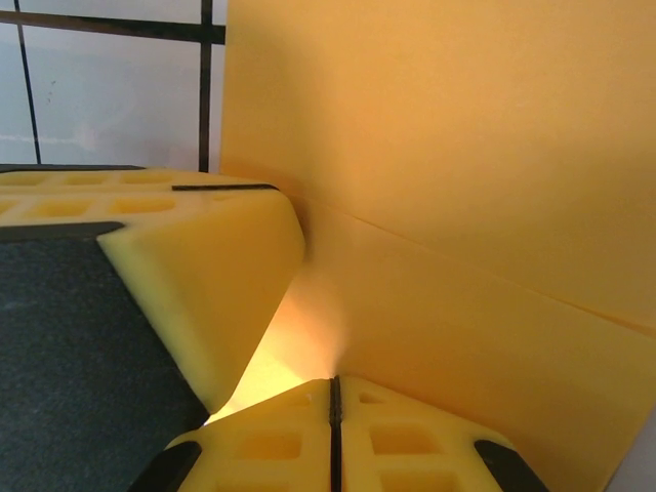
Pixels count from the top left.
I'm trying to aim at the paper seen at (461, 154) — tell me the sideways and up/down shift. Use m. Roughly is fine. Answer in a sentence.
The sideways and vertical offset from the gripper's axis to the paper seen at (461, 154) is 0.02 m to the right and 0.06 m up.
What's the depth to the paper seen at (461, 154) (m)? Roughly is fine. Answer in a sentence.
The picture puts the paper seen at (461, 154) at a depth of 0.07 m.
